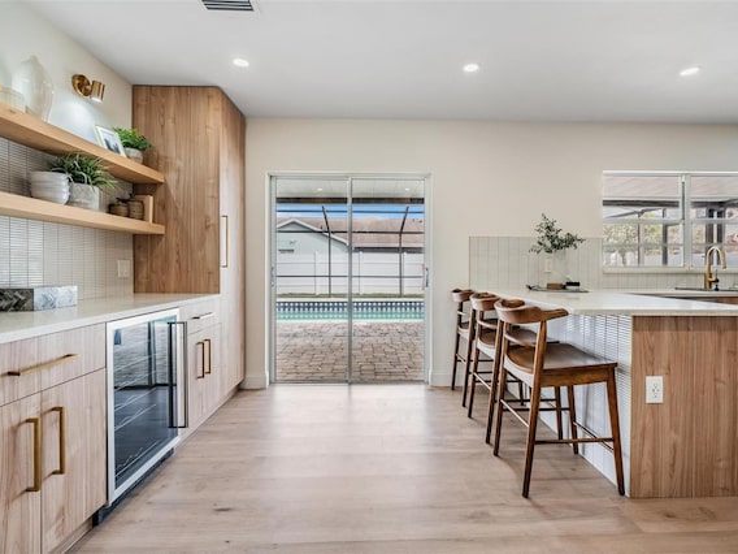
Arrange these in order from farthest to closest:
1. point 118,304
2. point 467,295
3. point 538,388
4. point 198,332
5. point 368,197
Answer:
point 368,197, point 467,295, point 198,332, point 118,304, point 538,388

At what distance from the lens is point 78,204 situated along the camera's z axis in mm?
2247

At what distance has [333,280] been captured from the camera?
13.0 ft

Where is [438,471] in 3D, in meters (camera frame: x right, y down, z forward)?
(0.38, 1.06, 2.09)

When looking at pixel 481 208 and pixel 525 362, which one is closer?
pixel 525 362

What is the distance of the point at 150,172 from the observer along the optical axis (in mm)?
2840

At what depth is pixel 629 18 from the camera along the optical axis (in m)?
2.13

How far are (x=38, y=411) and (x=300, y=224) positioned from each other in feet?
9.38

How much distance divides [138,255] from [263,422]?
1596mm

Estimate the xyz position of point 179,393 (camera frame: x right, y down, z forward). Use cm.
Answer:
(-113, 70, 237)

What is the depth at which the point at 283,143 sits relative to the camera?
144 inches

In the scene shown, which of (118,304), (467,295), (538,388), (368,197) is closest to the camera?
(538,388)

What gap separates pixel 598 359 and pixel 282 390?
262 cm

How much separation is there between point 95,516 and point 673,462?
2642 mm

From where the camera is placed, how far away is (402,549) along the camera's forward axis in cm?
152

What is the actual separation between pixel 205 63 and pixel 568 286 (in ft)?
11.2

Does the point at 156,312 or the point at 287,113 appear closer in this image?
the point at 156,312

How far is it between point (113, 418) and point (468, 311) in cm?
278

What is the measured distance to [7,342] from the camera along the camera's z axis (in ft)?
4.12

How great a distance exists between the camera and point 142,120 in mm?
3061

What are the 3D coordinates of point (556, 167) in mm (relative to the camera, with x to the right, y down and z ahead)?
(1820, -1060, 3667)

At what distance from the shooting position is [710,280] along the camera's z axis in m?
3.37

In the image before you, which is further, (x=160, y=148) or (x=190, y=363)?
(x=160, y=148)
